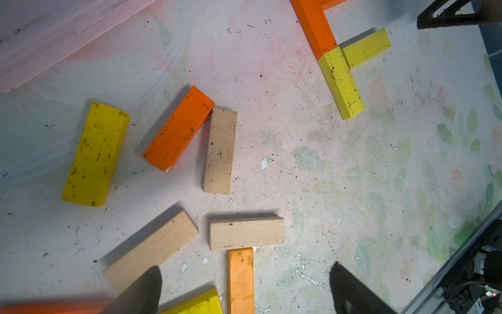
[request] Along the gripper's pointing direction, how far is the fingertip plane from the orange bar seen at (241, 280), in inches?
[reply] Looks like 2.4 in.
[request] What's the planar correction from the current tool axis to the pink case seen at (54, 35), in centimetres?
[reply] Aligning the claw with the pink case seen at (54, 35) in the tool frame takes 16.1 cm to the left and 11.4 cm up.
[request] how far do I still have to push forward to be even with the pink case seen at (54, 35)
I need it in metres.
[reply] 0.117 m in the pointing direction.
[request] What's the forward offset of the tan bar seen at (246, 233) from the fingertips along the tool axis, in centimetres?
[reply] Close to 8.6 cm.
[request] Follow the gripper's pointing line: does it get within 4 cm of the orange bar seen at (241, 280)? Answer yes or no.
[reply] no
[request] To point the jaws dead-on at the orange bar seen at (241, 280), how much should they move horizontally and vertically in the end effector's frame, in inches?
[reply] The gripper should go 0.2 in to the left and 4.3 in down.
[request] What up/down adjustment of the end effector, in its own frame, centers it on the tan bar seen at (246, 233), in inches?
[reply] The up/down offset of the tan bar seen at (246, 233) from the tool axis, in the end effector's frame, is 2.6 in down.
